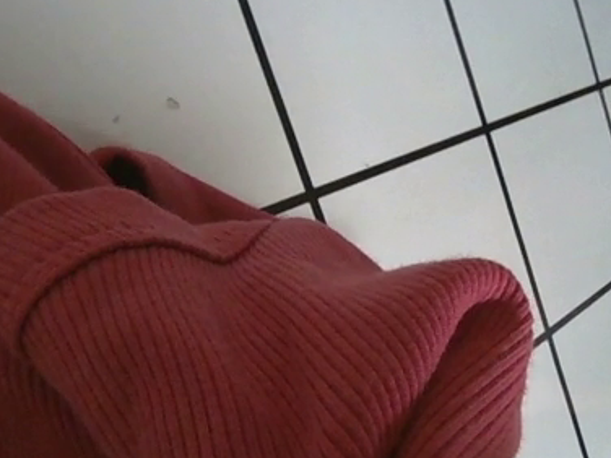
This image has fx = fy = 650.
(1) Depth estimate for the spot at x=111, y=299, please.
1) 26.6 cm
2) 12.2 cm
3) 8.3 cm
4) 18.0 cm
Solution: 3
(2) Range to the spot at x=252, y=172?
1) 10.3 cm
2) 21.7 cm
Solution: 2
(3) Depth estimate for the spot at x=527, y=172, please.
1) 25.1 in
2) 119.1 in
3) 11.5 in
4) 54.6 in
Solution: 3
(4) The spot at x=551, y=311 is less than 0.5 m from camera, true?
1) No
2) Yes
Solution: 2
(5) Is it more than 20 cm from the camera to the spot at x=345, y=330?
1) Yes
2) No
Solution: 2
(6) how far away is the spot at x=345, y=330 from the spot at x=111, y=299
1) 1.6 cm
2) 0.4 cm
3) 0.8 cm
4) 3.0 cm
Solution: 4
